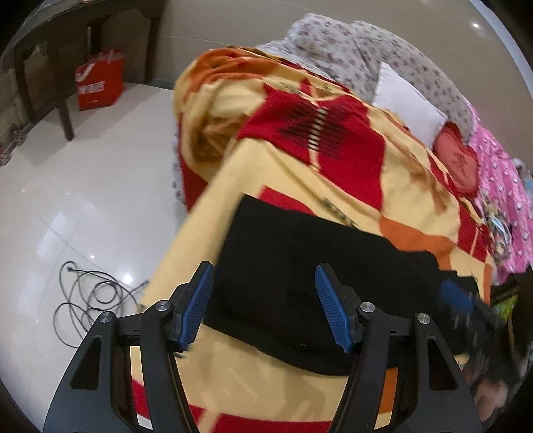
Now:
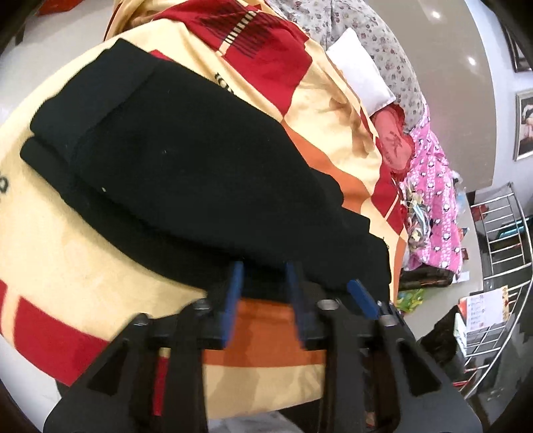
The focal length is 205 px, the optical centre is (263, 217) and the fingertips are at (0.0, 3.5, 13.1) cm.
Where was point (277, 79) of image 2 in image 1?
[365, 175]
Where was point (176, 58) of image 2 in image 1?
[285, 191]
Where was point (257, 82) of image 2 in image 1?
[351, 185]
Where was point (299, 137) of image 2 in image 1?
[395, 224]
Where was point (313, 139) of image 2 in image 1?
[406, 219]
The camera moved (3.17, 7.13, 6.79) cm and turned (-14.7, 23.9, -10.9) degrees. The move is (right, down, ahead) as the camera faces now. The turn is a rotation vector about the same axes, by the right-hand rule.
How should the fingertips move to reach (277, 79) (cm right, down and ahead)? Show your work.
In image 1: (365, 175)
Lens distortion: too large to triangulate
Depth by eye: about 25.1 cm
Right of the camera: about 2.0 cm
Down from the camera: about -20.2 cm
From the fingertips = (right, down, depth) - fingertips = (2.0, -20.2, 25.1) - (0.0, 3.5, 13.1) = (2.0, -23.7, 12.0) cm
Between the fingers? no
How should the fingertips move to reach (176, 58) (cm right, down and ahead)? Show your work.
In image 1: (285, 191)
Lens distortion: too large to triangulate
Depth by eye: about 15.2 cm
Right of the camera: about -9.2 cm
Down from the camera: about -16.6 cm
From the fingertips = (right, down, depth) - fingertips = (-9.2, -16.6, 15.2) - (0.0, 3.5, 13.1) = (-9.2, -20.1, 2.1) cm
Between the fingers? no
